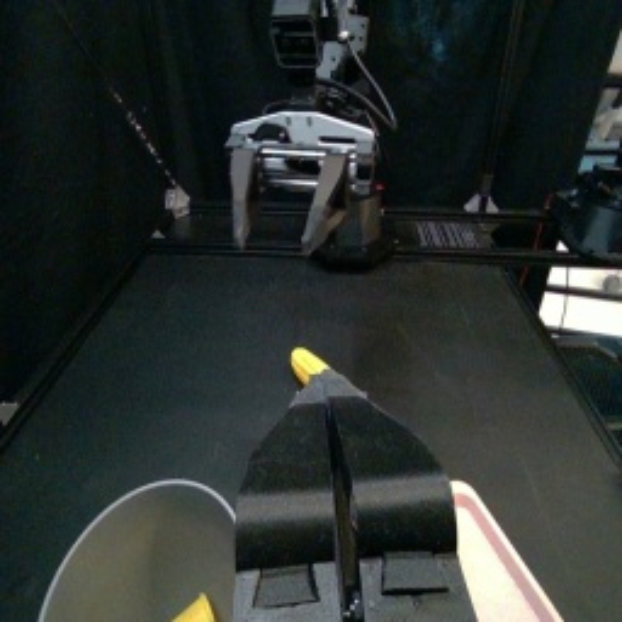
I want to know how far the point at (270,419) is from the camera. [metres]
About 0.477 m.
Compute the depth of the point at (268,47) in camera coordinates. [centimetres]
87.5 cm, roughly.
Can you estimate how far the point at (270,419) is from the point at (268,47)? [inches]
Close to 27.0 in.
